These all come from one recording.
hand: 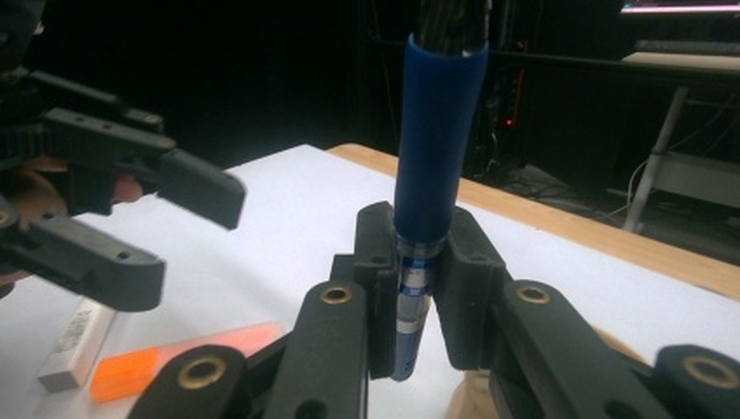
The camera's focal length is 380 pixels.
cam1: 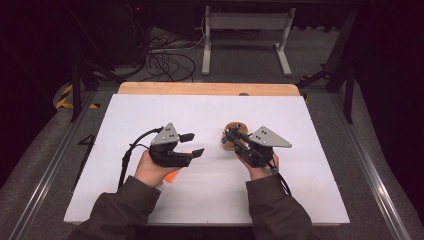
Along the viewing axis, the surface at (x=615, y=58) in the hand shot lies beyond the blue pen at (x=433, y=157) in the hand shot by 1572 mm.
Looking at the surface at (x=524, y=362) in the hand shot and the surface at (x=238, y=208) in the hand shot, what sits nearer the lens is the surface at (x=524, y=362) in the hand shot.
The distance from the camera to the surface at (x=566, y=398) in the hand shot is 48 mm.
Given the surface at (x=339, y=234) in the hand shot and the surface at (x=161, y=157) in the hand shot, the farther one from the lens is the surface at (x=339, y=234) in the hand shot.
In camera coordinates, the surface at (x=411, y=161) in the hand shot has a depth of 73 mm.
